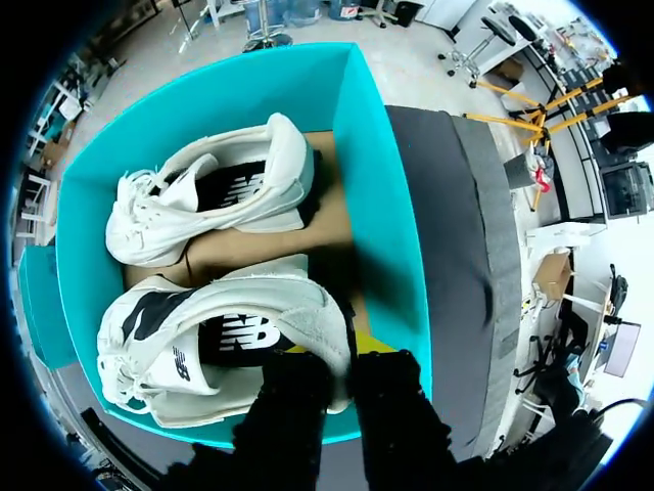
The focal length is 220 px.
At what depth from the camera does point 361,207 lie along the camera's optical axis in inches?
7.69

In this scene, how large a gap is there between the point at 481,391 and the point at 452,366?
139 mm

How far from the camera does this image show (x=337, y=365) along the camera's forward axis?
82mm

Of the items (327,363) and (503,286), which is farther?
(503,286)

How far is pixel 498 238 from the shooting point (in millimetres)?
294

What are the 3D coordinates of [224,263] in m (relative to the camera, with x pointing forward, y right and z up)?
(0.224, -0.139, -0.013)

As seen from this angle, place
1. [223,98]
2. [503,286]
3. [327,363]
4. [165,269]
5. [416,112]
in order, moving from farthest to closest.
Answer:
[503,286] → [416,112] → [165,269] → [223,98] → [327,363]

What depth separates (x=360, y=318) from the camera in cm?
25.0

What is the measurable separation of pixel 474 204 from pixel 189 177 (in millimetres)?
359

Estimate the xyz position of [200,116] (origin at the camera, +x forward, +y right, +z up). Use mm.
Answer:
(143, -138, 131)

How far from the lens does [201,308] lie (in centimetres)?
8.9

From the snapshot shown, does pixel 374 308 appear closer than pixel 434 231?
Yes

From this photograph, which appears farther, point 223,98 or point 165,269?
point 165,269

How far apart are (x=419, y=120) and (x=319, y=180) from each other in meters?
0.189

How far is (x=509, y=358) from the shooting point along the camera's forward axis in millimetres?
309

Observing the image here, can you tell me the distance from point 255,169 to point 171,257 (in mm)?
146

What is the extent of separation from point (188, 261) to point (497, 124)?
82.81 inches

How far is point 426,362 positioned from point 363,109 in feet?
0.603

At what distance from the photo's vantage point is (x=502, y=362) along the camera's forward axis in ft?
0.998

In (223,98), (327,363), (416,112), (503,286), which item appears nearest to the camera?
(327,363)

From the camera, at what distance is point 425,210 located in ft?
0.883

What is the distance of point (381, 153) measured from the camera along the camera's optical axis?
12.6 cm

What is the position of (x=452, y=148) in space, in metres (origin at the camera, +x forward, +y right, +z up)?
(0.279, 0.172, 0.162)
